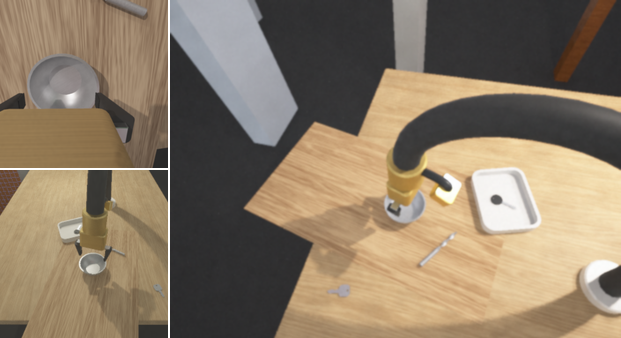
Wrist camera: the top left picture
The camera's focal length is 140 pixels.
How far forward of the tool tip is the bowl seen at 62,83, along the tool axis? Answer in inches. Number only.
2.2
